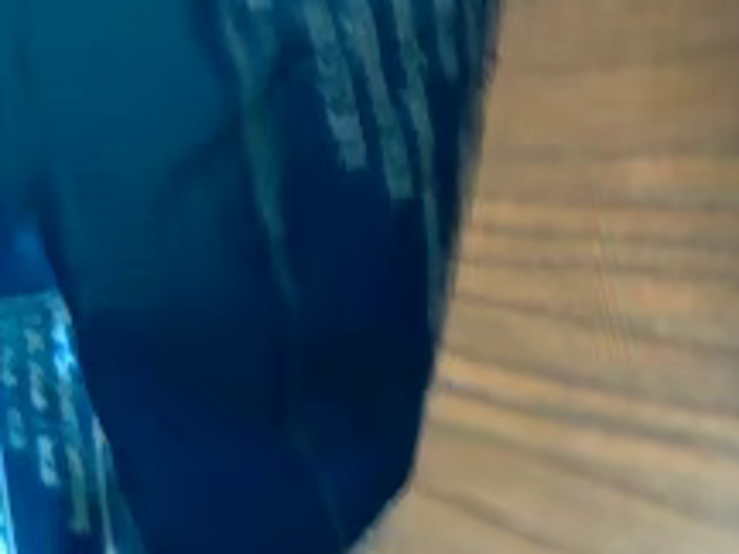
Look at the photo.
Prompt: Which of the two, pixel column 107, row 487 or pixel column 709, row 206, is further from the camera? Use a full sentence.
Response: Between pixel column 709, row 206 and pixel column 107, row 487, the one that lies farther from the camera is pixel column 709, row 206.

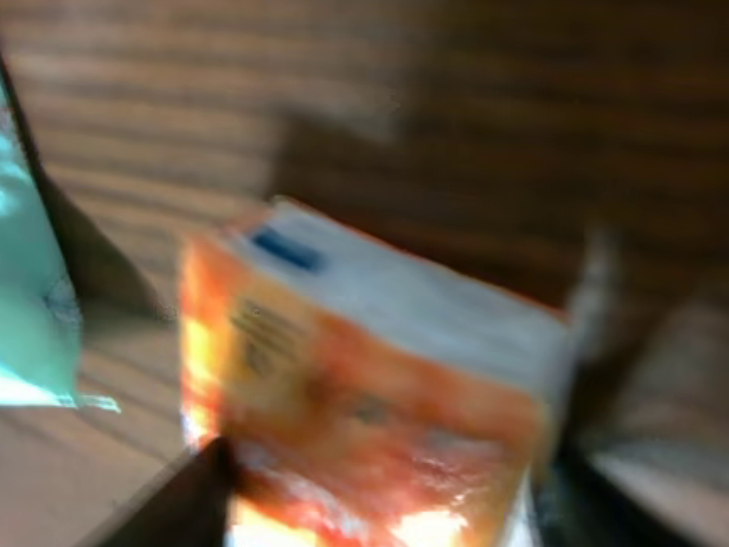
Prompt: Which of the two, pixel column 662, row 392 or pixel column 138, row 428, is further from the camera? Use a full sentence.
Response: Between pixel column 138, row 428 and pixel column 662, row 392, the one that lies farther from the camera is pixel column 138, row 428.

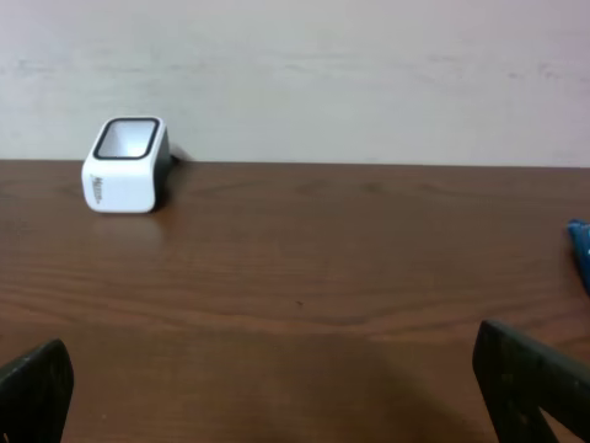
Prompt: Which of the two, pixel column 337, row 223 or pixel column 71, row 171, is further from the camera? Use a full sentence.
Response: Between pixel column 71, row 171 and pixel column 337, row 223, the one that lies farther from the camera is pixel column 71, row 171.

